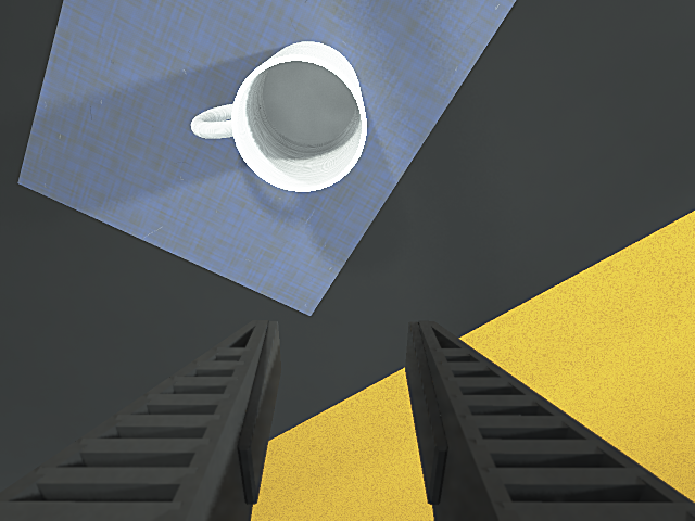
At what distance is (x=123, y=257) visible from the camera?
1.414 ft

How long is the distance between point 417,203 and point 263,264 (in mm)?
151

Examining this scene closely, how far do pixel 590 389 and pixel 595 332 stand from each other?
0.255 meters

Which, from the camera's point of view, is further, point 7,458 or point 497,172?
point 7,458

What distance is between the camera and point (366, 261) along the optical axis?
43.6cm

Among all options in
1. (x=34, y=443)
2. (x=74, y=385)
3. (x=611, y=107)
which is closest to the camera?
(x=611, y=107)

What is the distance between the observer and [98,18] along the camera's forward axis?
335 mm

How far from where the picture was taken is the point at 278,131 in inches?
14.53

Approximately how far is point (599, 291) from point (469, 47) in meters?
1.348

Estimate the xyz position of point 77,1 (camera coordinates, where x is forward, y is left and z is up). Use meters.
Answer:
(0.330, 0.190, 0.183)

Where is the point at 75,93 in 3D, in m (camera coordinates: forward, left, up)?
(0.359, 0.209, 0.128)

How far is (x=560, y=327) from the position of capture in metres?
1.533

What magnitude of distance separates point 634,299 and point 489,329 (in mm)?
461

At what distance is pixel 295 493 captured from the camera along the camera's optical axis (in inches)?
75.86

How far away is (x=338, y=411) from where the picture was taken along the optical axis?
170.7 cm

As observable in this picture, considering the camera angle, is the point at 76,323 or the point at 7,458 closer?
the point at 76,323

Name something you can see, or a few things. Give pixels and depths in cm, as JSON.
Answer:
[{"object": "mug", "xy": [294, 118], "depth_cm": 36.6}]

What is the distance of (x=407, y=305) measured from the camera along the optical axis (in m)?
0.460
